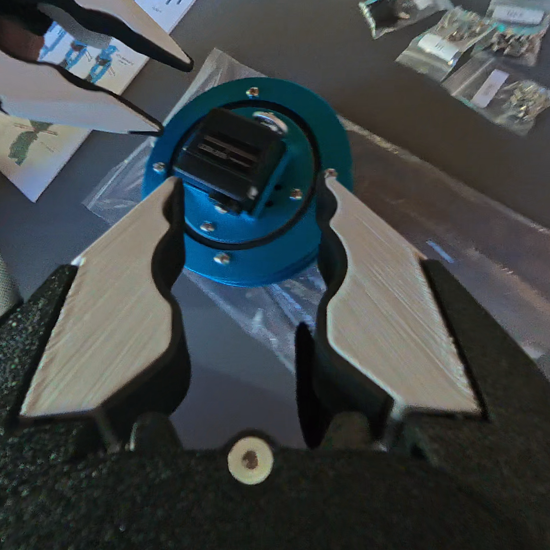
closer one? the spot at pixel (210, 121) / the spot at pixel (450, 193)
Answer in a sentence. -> Between the spot at pixel (210, 121) and the spot at pixel (450, 193), the one more in the foreground is the spot at pixel (210, 121).
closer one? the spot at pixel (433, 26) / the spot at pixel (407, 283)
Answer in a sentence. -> Between the spot at pixel (433, 26) and the spot at pixel (407, 283), the one more in the foreground is the spot at pixel (407, 283).
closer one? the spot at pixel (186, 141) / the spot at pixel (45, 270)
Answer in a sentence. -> Between the spot at pixel (186, 141) and the spot at pixel (45, 270), the one more in the foreground is the spot at pixel (186, 141).
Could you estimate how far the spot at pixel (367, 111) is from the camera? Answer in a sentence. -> The depth of the spot at pixel (367, 111) is 269 millimeters.
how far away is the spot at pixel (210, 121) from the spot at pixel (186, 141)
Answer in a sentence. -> A string stretched from the spot at pixel (186, 141) to the spot at pixel (210, 121) would measure 39 millimeters.
